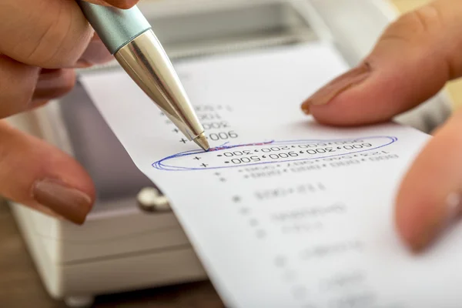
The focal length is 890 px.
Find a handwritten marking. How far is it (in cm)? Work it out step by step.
Pixel: (177, 159)
Edges: (154, 163), (396, 140)
Apparent span = √((396 − 154)² + (163 − 140)²) = 243 px
True span ≈ 4.5 cm
Distance from the camera = focal length × true span / apparent span = 890 × 4.5 / 243 = 16.5 cm
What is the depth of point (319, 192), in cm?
15.0
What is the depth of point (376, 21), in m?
0.24
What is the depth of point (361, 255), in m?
0.14
